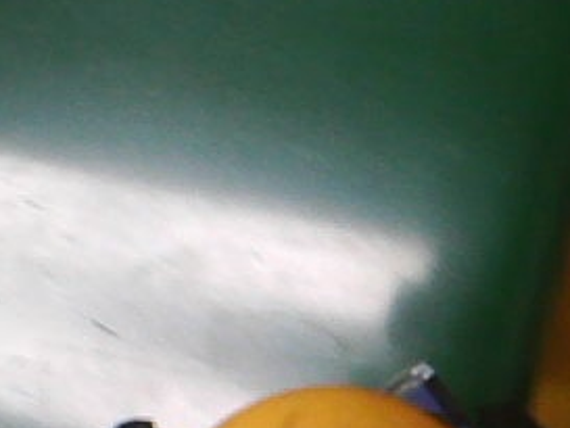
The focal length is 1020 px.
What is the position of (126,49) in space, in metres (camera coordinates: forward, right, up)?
(0.244, -0.037, 0.039)

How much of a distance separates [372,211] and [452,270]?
22mm

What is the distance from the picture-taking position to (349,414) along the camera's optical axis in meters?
0.096

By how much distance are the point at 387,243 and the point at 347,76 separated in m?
0.039

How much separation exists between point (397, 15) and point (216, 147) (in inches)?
2.03

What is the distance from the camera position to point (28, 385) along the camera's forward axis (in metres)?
0.241

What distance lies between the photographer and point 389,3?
0.233 metres

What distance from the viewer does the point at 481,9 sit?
0.752 ft

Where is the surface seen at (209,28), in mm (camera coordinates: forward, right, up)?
(241, -18, 44)

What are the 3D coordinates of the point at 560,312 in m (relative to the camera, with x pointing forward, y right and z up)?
(0.283, 0.077, -0.027)

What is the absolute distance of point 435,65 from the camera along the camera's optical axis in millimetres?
230

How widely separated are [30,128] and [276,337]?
0.255 ft

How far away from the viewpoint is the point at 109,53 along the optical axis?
0.803 feet

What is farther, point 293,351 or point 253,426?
point 293,351

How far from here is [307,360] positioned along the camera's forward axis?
22.9cm

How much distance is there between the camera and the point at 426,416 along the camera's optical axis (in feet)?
0.324

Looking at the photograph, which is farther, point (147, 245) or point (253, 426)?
point (147, 245)

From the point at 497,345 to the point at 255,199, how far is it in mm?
64

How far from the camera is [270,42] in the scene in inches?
9.36

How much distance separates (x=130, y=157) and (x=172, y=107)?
1.5 cm

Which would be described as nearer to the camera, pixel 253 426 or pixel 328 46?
pixel 253 426
